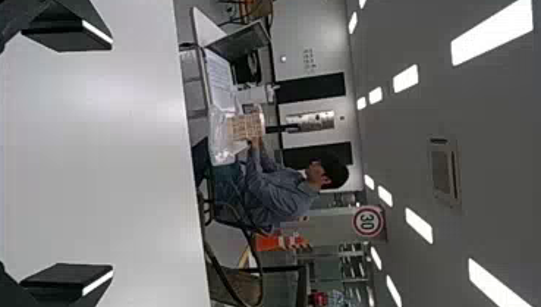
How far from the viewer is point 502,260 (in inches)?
117.32

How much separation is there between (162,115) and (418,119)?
4920 millimetres

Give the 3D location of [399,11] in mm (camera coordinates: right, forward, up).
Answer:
(2100, 5244, 2326)

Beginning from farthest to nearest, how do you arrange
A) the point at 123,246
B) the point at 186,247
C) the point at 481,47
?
the point at 481,47 > the point at 186,247 > the point at 123,246

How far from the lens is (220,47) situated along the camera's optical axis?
1.267m

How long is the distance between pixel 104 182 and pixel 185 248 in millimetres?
253

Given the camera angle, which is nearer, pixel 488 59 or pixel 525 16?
pixel 525 16

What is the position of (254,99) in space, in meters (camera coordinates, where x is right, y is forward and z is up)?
(-0.086, 1.666, 0.284)

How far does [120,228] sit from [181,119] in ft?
0.931

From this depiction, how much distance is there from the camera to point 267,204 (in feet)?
6.224

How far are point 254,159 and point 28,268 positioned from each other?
162.9 cm

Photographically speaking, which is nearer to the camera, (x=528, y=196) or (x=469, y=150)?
(x=528, y=196)

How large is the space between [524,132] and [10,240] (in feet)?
10.303

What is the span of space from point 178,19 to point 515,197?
3333 mm

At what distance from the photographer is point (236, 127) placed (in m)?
1.378

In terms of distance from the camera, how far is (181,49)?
1157 mm

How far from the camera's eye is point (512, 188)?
2.726m

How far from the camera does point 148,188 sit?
511mm

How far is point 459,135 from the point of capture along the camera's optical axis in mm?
3586

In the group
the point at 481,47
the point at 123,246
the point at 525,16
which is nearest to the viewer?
the point at 123,246

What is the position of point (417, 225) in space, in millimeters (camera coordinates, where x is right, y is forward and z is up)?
(2417, 5304, -1189)

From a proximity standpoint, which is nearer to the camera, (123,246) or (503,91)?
(123,246)

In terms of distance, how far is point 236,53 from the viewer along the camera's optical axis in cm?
144.2
